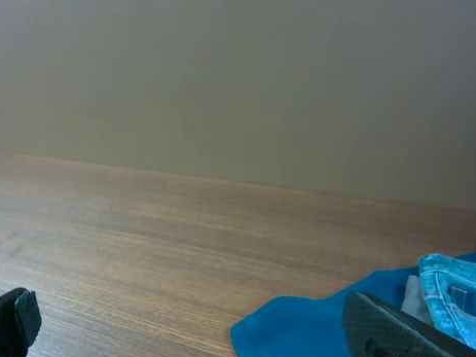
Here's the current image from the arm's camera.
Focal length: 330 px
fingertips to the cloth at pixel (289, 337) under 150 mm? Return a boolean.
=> false
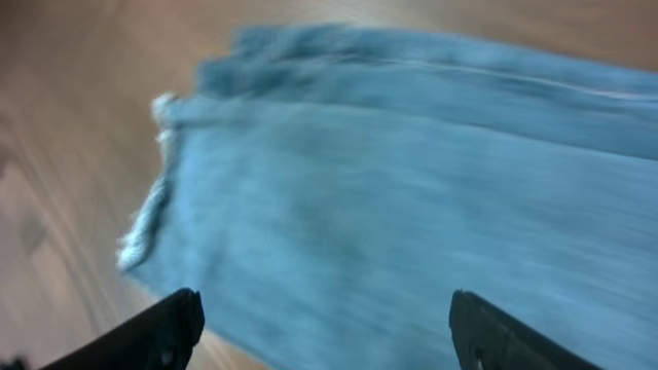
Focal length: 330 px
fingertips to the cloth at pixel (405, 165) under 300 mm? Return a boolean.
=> true
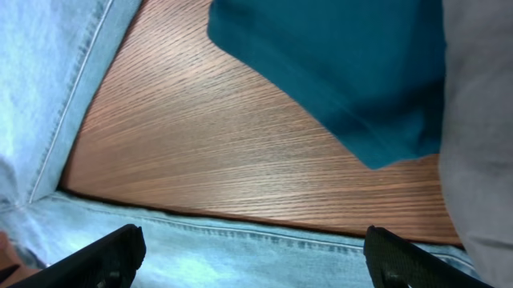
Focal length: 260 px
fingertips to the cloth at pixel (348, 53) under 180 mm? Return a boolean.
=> true
